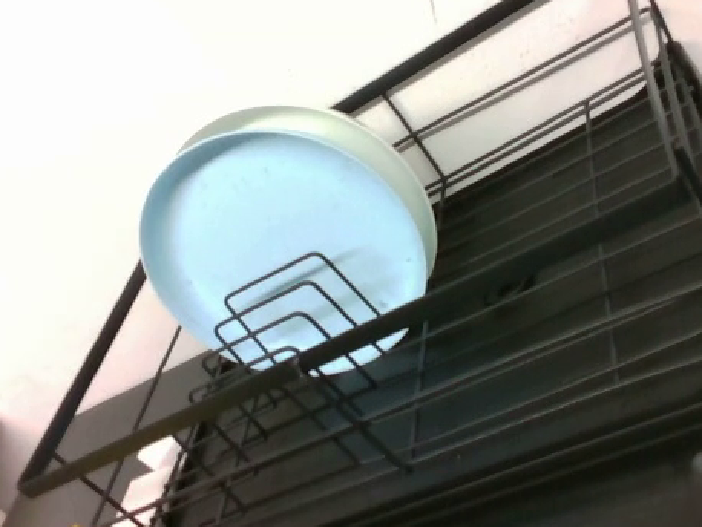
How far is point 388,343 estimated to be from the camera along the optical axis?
62.9cm

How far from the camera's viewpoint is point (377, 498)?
53.8 cm

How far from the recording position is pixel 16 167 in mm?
795

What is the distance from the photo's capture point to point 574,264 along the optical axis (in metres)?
0.574

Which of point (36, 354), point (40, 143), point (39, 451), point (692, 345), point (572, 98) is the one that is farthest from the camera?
point (36, 354)

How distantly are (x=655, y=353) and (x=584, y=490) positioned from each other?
0.261 ft

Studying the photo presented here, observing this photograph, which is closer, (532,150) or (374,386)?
(374,386)

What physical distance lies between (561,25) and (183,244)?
0.297 m

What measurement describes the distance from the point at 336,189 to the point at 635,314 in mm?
197

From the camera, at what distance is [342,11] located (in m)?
0.658

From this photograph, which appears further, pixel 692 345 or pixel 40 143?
pixel 40 143

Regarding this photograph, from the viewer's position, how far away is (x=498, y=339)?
0.564m

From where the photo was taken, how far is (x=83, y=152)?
77.4 cm

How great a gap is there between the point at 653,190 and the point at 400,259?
246 millimetres

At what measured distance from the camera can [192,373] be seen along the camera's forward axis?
811 millimetres

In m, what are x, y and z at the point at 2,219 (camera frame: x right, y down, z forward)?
(-0.306, -0.038, 0.834)

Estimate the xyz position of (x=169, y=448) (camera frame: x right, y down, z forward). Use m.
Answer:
(-0.136, 0.139, 0.703)

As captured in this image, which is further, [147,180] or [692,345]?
[147,180]

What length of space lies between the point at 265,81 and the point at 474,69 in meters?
0.157

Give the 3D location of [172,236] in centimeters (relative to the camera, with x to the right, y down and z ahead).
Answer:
(-11.8, -1.8, 62.0)

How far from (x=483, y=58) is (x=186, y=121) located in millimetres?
239

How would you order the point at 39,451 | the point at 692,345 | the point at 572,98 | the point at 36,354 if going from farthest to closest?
the point at 36,354 > the point at 572,98 > the point at 39,451 > the point at 692,345

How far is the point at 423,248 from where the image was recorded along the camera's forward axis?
0.585 m
